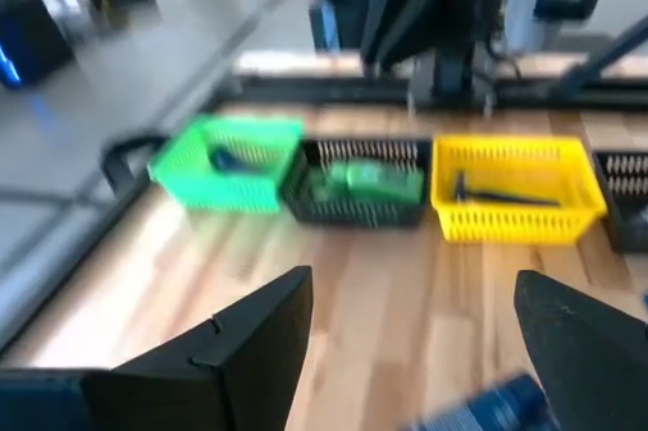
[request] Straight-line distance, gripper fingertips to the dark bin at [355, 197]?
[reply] 33.6 centimeters
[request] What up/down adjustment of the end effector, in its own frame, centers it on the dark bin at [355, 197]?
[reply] 7.0 centimeters down
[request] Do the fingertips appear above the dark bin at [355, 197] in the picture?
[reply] no
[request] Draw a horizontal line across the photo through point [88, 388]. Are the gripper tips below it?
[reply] no
